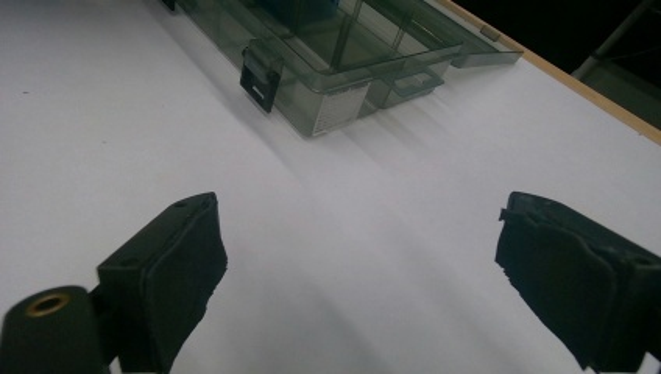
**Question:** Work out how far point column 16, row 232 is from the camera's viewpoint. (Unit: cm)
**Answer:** around 12.1 cm

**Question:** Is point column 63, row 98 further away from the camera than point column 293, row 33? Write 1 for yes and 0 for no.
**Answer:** 0

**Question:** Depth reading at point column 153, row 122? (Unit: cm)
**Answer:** around 17.0 cm

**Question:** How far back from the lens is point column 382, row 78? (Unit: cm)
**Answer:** around 18.5 cm

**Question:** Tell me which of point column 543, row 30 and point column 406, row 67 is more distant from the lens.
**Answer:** point column 543, row 30

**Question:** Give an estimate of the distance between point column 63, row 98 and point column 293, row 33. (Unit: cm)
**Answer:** around 15.5 cm

